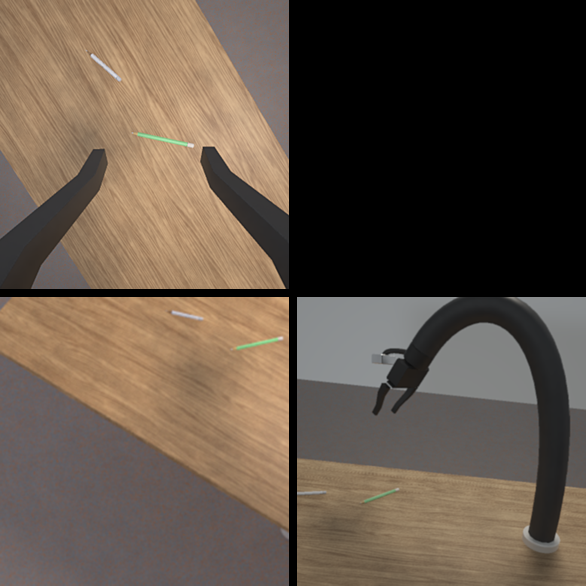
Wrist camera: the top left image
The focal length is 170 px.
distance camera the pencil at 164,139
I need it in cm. 35.6 cm
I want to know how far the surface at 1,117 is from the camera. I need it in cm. 43.4 cm
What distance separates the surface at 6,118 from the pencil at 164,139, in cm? 38.2 cm
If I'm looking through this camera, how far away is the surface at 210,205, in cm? 36.3 cm
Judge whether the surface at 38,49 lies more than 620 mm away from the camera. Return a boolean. false
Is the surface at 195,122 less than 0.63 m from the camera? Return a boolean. true
